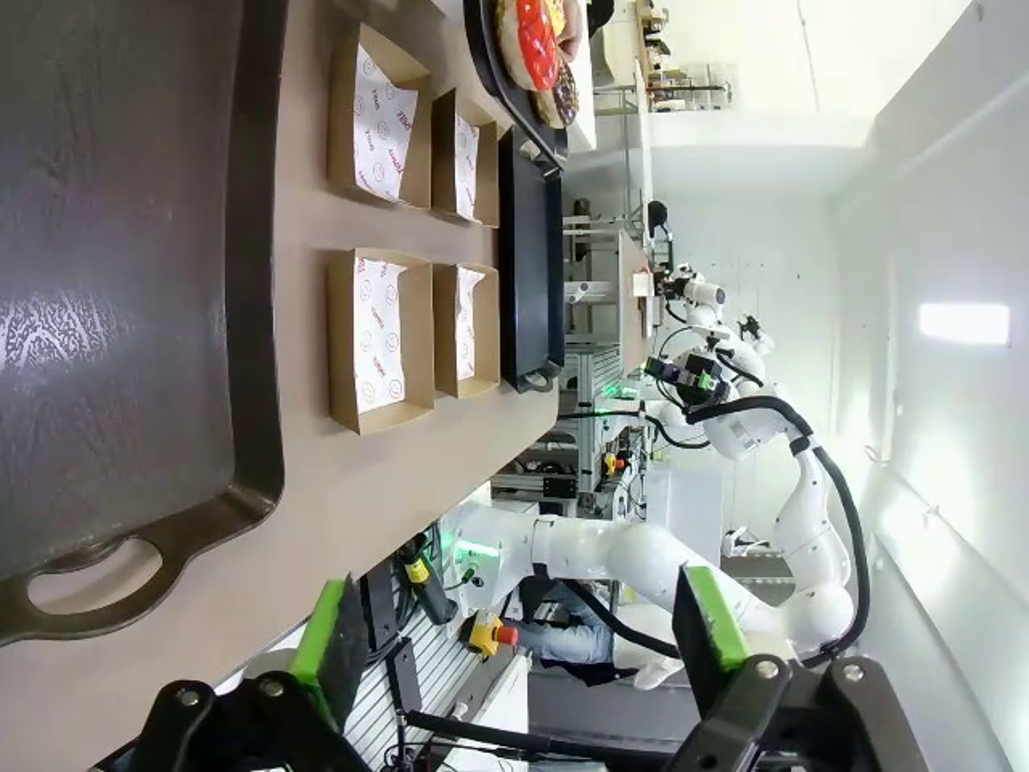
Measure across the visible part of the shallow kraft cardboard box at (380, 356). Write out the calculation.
Real size ≈ 15.9 cm
Edge pixels: (378, 249), (383, 429)
Apparent size = √((383 − 378)² + (429 − 249)²) = 180 px
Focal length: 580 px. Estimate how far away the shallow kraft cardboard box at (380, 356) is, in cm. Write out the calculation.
Depth = focal length × real size ÷ apparent size = 580 × 15.9 ÷ 180 = 51.2 cm
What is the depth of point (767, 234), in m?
4.290
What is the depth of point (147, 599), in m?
0.231
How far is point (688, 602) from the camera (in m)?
0.125
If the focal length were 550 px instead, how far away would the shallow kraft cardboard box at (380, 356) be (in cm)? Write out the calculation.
Depth = focal length × real size ÷ apparent size = 550 × 15.9 ÷ 180 = 48.6 cm
